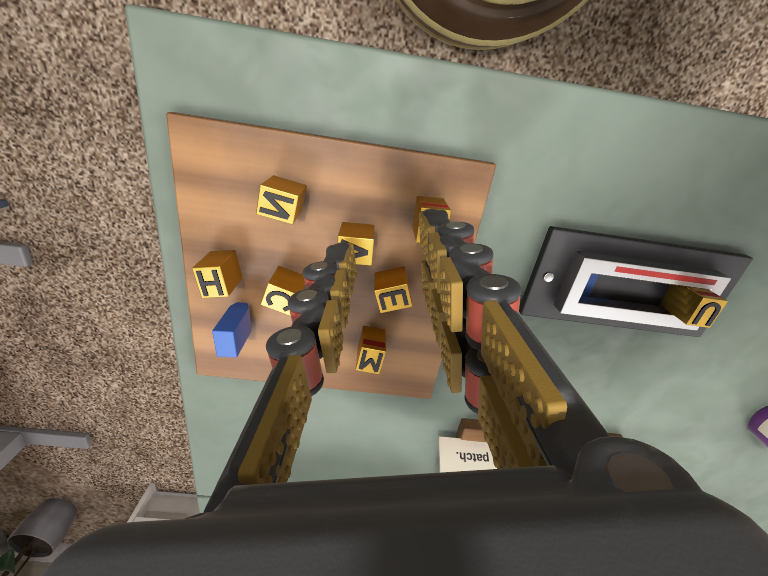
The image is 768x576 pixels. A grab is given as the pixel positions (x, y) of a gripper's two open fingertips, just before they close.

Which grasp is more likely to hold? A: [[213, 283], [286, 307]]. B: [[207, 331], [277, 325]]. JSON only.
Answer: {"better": "B", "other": "slips"}

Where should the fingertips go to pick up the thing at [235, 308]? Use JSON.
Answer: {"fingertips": [[215, 319], [264, 321]]}

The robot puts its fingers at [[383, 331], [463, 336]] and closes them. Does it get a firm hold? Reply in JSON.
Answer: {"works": false, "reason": "finger_hits_object"}

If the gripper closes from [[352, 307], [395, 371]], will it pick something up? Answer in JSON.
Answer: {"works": true}

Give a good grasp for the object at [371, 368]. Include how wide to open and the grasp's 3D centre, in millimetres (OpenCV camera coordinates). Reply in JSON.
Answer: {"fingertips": [[345, 340], [397, 345]], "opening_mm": 40, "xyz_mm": [-10, 42, 280]}

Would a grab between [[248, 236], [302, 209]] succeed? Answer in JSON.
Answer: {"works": false, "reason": "finger_hits_object"}

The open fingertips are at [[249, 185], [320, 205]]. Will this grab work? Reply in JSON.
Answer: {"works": true}

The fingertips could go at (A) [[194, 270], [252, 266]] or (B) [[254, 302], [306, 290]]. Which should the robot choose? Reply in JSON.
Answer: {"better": "A", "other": "misses"}

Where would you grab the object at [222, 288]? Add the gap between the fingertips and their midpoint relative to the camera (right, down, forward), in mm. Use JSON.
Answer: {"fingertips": [[188, 277], [261, 264]], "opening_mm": 52, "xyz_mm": [-110, -12, 250]}

